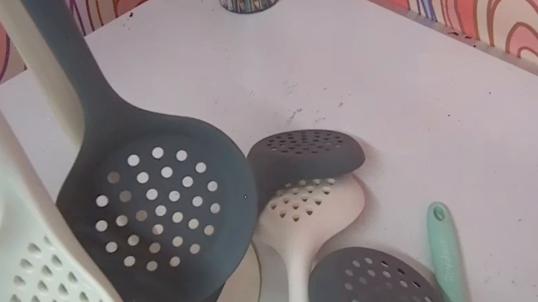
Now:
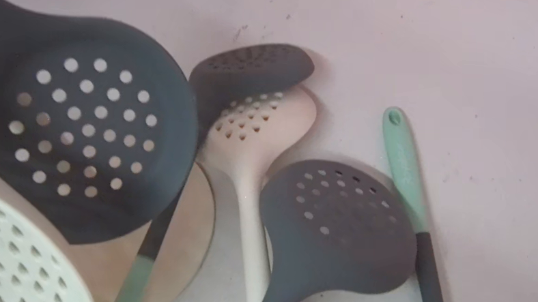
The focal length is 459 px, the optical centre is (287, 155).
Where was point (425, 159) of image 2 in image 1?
[467, 257]
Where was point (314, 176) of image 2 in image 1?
[361, 264]
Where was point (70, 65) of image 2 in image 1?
[157, 152]
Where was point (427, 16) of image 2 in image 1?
[473, 117]
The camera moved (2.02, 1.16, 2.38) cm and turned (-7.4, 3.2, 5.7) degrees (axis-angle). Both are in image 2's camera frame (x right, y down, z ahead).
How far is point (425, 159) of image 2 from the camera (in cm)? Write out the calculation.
Same point in image 1: (467, 257)
Lens distortion: small, but non-square pixels can throw off triangulation
Depth by eye ~ 35.7 cm
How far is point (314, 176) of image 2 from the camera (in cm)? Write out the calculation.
Same point in image 1: (361, 264)
Lens distortion: small, but non-square pixels can throw off triangulation
Depth by eye ~ 30.2 cm
